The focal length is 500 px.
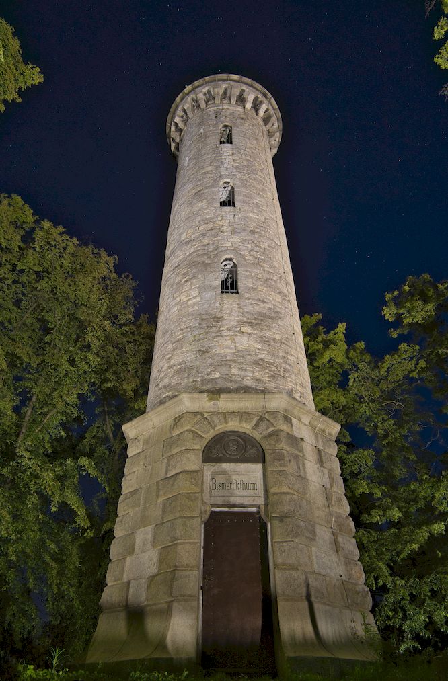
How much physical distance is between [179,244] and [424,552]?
11.2 metres

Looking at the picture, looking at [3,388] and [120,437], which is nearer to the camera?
[3,388]

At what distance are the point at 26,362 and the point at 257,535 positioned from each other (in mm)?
8605

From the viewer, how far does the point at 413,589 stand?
12.1 meters

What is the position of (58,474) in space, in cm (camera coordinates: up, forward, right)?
(-374, 1382, -459)

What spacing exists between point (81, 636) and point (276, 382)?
370 inches

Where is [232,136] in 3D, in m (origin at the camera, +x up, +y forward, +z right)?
(7.03, 17.09, 0.29)

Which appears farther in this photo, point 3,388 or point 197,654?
point 3,388

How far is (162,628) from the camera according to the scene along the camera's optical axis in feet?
23.8

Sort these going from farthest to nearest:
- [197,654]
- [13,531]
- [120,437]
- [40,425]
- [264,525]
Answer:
[120,437]
[40,425]
[13,531]
[264,525]
[197,654]

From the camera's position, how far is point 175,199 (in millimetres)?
15992

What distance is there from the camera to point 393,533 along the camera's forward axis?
13.1 metres

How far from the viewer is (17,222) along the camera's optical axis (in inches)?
602

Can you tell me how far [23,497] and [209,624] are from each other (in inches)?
257

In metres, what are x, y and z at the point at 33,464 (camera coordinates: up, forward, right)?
(-3.07, 12.34, -4.73)

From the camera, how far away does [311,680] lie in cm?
607

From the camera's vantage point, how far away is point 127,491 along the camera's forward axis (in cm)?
956

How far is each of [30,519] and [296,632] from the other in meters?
7.48

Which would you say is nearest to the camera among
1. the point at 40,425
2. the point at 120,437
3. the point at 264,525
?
the point at 264,525

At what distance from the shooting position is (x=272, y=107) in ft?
66.3

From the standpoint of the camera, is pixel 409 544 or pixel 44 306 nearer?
pixel 409 544

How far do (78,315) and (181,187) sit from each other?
5233 millimetres

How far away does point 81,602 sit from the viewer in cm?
1364
